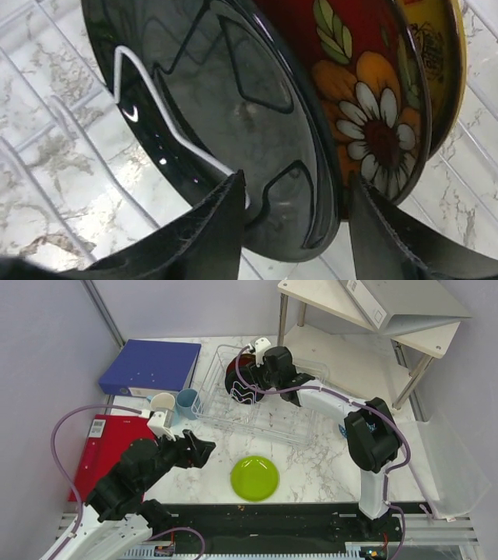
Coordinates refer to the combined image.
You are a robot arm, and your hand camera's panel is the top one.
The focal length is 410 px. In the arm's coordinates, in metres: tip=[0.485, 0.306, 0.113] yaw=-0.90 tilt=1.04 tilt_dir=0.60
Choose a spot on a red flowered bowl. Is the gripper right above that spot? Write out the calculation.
Red flowered bowl: pixel (314, 1)
Going straight down, the gripper lands at: (295, 185)
Offset right in the image ≈ 0.004 m
Offset up in the image ≈ 0.058 m
Image right, in the arm's axes = (cos(yaw), sin(yaw)) = (cos(-0.90), sin(-0.90)) = (0.622, -0.783)
Image up, in the arm's axes = (-sin(yaw), cos(yaw)) = (0.783, 0.622)
Move = offset right × image right + offset up × image up = 0.004 × (0.622, -0.783) + 0.058 × (0.783, 0.622) = (0.048, 0.033) m
Goal = tip + move = (0.485, 0.306) + (0.048, 0.033) = (0.533, 0.339) m
Distance to move = √(0.048² + 0.033²) = 0.058 m
Lined up (within 0.02 m)? 0.058 ≥ 0.02, so no
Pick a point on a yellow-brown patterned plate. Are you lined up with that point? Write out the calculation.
Yellow-brown patterned plate: pixel (435, 1)
Going straight down, the gripper lands at: (295, 185)
Offset right in the image ≈ 0.042 m
Offset up in the image ≈ 0.057 m
Image right, in the arm's axes = (cos(yaw), sin(yaw)) = (cos(-0.90), sin(-0.90)) = (0.622, -0.783)
Image up, in the arm's axes = (-sin(yaw), cos(yaw)) = (0.783, 0.622)
Move = offset right × image right + offset up × image up = 0.042 × (0.622, -0.783) + 0.057 × (0.783, 0.622) = (0.071, 0.003) m
Goal = tip + move = (0.485, 0.306) + (0.071, 0.003) = (0.556, 0.309) m
Distance to move = √(0.071² + 0.003²) = 0.071 m
Lined up (within 0.02 m)? 0.071 ≥ 0.02, so no
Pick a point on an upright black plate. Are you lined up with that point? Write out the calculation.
Upright black plate: pixel (209, 76)
Going straight down, the gripper lands at: (295, 185)
Offset right in the image ≈ -0.032 m
Offset up in the image ≈ 0.040 m
Image right, in the arm's axes = (cos(yaw), sin(yaw)) = (cos(-0.90), sin(-0.90)) = (0.622, -0.783)
Image up, in the arm's axes = (-sin(yaw), cos(yaw)) = (0.783, 0.622)
Move = offset right × image right + offset up × image up = -0.032 × (0.622, -0.783) + 0.040 × (0.783, 0.622) = (0.011, 0.050) m
Goal = tip + move = (0.485, 0.306) + (0.011, 0.050) = (0.496, 0.356) m
Distance to move = √(0.011² + 0.050²) = 0.051 m
Lined up (within 0.02 m)? 0.051 ≥ 0.02, so no
